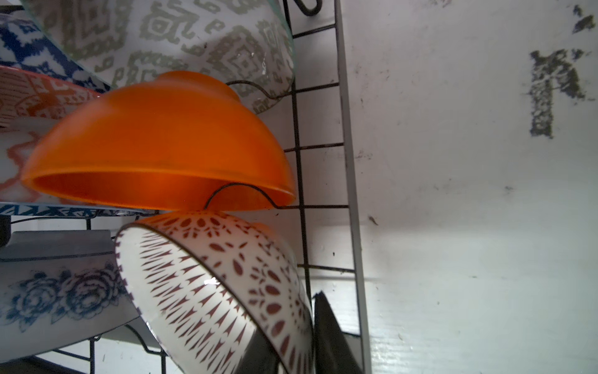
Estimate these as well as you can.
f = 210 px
If you measured from the camera, would pixel (377, 333) or pixel (61, 167) be closer?
[A] pixel (377, 333)
[B] pixel (61, 167)
[B] pixel (61, 167)
Measure how far pixel (377, 333) and the lattice bowl at pixel (210, 291) are from each other.
[A] 18.1 cm
[B] 11.4 cm
[B] 11.4 cm
Give the depth of the lattice bowl at pixel (210, 291) relative to the camera.
[A] 31.9 cm
[B] 20.1 cm
[C] 12.7 cm
[D] 8.1 cm
[C] 12.7 cm
Depth reading at pixel (54, 342)?
[A] 23.6 cm
[B] 11.1 cm
[B] 11.1 cm
